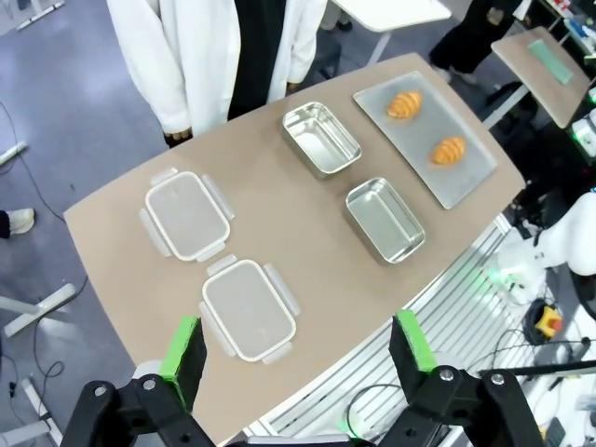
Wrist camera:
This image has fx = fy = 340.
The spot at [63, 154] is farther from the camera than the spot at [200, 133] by 0.7 m.
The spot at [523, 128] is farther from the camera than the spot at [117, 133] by 0.5 m.
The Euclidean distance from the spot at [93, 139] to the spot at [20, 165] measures 0.5 m.
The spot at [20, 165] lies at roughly 1.4 m from the camera.
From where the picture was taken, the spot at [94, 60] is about 1.8 m away.
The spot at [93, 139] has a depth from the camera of 1.6 m.
